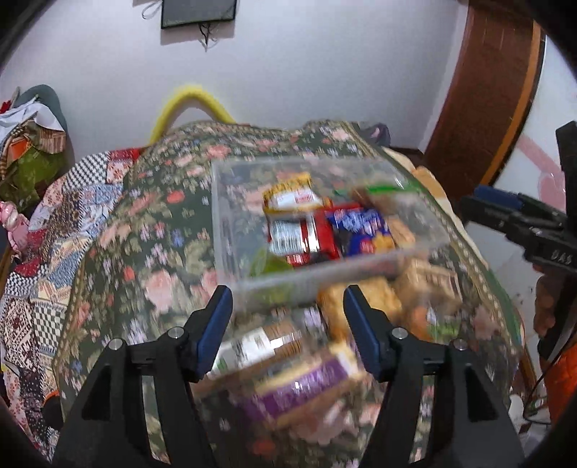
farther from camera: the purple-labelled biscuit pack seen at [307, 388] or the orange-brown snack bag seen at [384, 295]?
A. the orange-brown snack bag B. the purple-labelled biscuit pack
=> A
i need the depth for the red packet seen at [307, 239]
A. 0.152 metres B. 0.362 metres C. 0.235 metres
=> C
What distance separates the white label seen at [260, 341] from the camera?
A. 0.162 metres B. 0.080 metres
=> A
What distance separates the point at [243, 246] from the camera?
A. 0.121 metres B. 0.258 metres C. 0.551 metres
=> B
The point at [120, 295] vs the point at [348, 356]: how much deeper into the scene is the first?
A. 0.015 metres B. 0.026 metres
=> B
